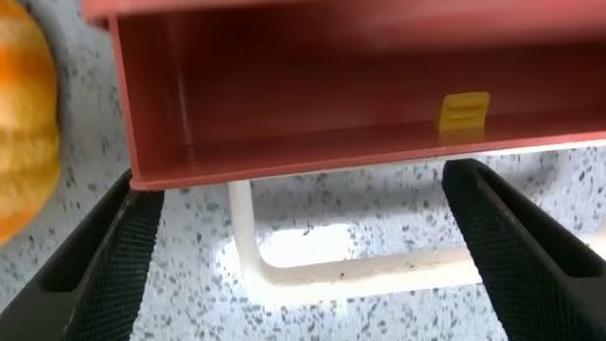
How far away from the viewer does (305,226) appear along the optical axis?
16.9cm

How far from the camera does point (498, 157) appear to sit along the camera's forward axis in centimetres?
17.6

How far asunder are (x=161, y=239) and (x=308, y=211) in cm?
6.6

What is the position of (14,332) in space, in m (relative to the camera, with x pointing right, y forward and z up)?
(-0.050, 0.060, -0.028)

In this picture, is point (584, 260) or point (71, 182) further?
point (71, 182)

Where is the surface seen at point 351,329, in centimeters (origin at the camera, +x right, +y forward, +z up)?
(2.3, 18.2, -7.8)

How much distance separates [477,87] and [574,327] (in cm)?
9.7

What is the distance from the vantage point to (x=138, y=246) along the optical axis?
3.72 inches

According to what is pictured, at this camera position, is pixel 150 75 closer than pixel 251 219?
Yes

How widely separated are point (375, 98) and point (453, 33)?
0.036m

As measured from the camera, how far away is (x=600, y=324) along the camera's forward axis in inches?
2.67

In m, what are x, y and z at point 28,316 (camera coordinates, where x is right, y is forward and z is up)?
(-0.049, 0.062, -0.026)

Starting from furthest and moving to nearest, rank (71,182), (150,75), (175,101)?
(71,182) > (175,101) > (150,75)

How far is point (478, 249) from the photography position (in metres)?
0.106

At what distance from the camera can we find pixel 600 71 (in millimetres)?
147

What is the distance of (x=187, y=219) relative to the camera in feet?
0.529

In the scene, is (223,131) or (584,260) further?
(223,131)

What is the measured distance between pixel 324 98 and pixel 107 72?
8.8 cm

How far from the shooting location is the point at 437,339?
0.622 feet

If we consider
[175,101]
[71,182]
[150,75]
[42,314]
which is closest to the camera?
[42,314]

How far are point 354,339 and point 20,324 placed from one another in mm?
154

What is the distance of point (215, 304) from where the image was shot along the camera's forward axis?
0.558ft

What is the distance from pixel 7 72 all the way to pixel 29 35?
1.9cm
